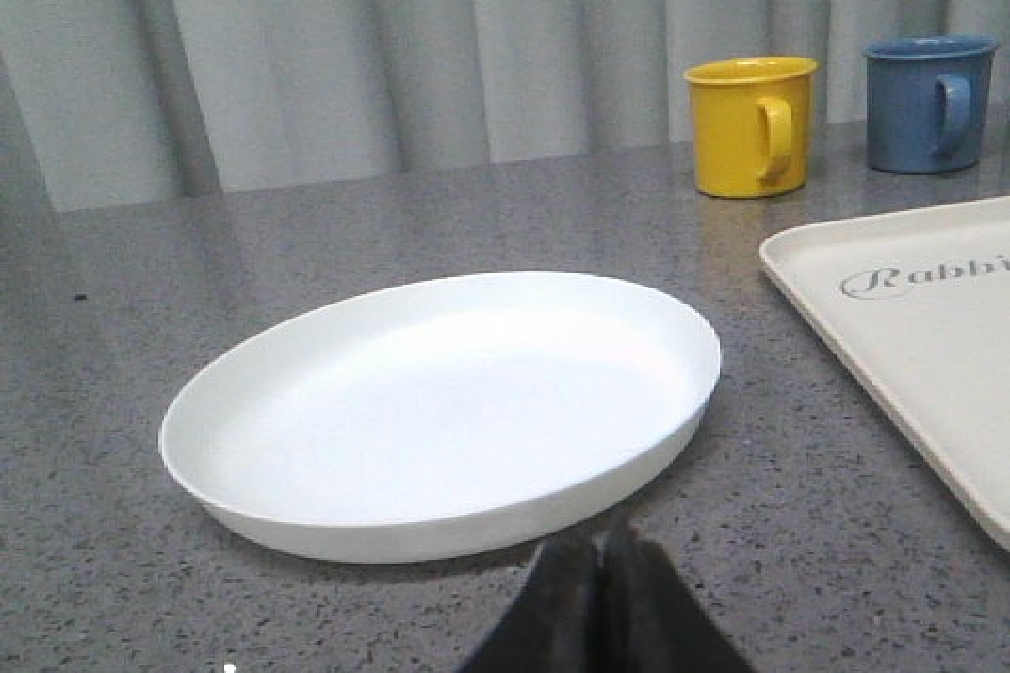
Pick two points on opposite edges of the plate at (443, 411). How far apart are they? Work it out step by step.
Actual size ≈ 17.0 cm
Edge pixels: (167, 468), (720, 370)
Apparent size = √((720 − 167)² + (468 − 370)²) = 562 px
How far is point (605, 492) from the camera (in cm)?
25.7
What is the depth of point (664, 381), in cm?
33.2
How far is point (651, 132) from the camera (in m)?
0.721
